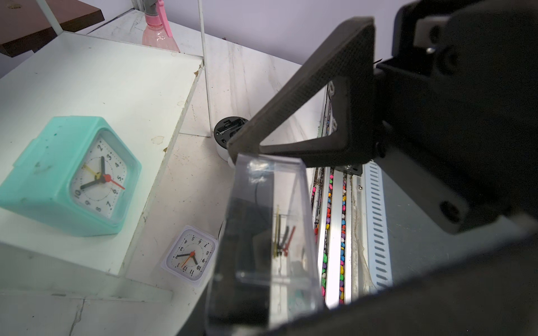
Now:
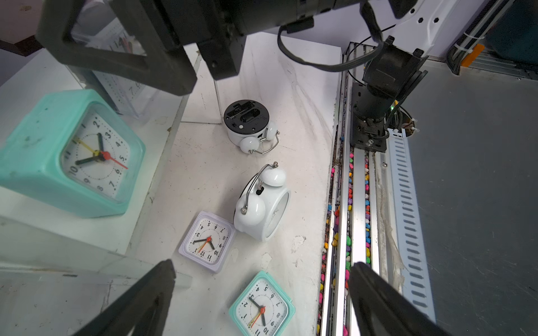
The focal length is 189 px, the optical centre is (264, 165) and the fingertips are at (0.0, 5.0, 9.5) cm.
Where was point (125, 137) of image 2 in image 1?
[124, 158]
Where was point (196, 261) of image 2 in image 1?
[177, 276]
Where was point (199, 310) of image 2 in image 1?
[178, 326]
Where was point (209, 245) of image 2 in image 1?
[192, 260]
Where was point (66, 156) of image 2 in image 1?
[73, 181]
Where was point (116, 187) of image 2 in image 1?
[112, 207]
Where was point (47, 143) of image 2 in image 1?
[58, 171]
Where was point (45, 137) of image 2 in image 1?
[55, 164]
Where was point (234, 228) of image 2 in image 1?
[218, 243]
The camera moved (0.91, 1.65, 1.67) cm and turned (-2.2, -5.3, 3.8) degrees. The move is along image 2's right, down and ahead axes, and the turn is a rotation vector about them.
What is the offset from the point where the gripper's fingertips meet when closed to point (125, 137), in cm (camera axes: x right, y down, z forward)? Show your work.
Match in image 1: (124, 158)
Lens distortion: small
Corrected for the turn = (124, 158) rotated by (2.2, 5.3, -3.8) degrees = (149, 160)
Parallax in x = 149 - 125 = 24 px
Pixels from centre = 149 - 264 = -115 px
Depth = (focal length * move right - pixels from centre * move ahead) / parallax = (189 * 0.91 - (-115) * 1.67) / 24 = (171.99 - (-192.05)) / 24 = 364.04 / 24 = 15.2 cm
Right of the camera: about -11.2 cm
Down from the camera: about -2.1 cm
From the fingertips = (right, down, depth) - fingertips = (-11.2, -2.1, 15.2) - (0.0, 5.0, 9.5) = (-11.2, -7.1, 5.7) cm
Between the fingers? no
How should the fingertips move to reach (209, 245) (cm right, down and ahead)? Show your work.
Match in image 1: (192, 260)
Lens distortion: small
Corrected for the turn = (192, 260) rotated by (2.2, 5.3, -3.8) degrees = (218, 252)
Parallax in x = 218 - 209 = 9 px, too small to triangulate
Depth by eye: about 26.8 cm
Right of the camera: about -7.8 cm
Down from the camera: about 10.6 cm
From the fingertips = (right, down, depth) - fingertips = (-7.8, 10.6, 26.8) - (0.0, 5.0, 9.5) = (-7.8, 5.6, 17.3) cm
Between the fingers? no
